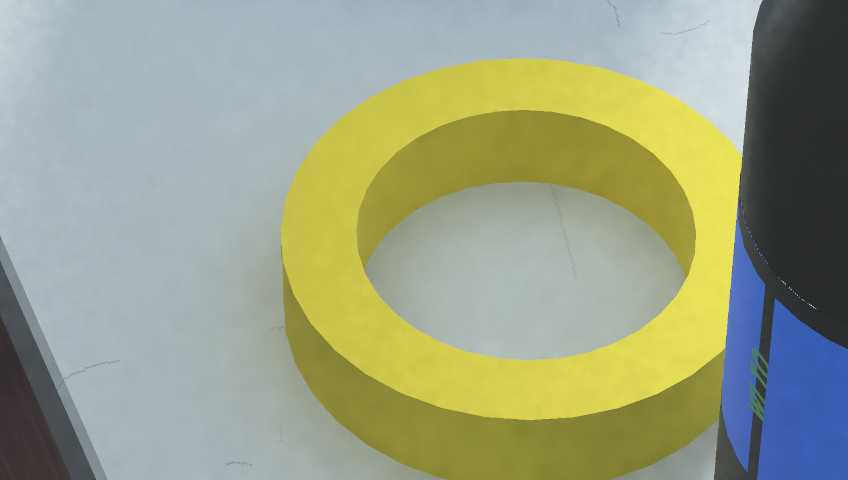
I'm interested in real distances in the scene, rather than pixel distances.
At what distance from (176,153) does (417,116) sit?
63mm

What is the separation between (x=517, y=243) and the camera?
2.962 feet

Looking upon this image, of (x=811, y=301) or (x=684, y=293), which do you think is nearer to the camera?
(x=811, y=301)

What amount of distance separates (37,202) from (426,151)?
0.304 feet

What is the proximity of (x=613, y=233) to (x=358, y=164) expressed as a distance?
64 millimetres

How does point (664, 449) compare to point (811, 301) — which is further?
point (664, 449)

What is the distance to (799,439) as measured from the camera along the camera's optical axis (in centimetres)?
71.6

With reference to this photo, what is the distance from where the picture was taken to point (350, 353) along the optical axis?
848 millimetres

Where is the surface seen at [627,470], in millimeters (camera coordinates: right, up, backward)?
(45, -51, -856)

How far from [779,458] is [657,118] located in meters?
0.185

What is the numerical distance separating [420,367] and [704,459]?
2.65 inches

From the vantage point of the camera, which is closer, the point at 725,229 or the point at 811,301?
the point at 811,301

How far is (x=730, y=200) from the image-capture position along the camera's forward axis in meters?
0.879

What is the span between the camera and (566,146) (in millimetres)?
905

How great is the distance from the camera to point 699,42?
3.109 feet

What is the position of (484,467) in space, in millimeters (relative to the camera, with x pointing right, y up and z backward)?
(13, -49, -849)

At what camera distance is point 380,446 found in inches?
33.83

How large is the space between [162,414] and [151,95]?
0.100 metres

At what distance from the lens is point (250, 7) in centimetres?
95.6

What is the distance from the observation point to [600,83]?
0.904 m

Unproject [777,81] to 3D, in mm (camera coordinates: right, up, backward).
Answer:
(61, 27, -671)
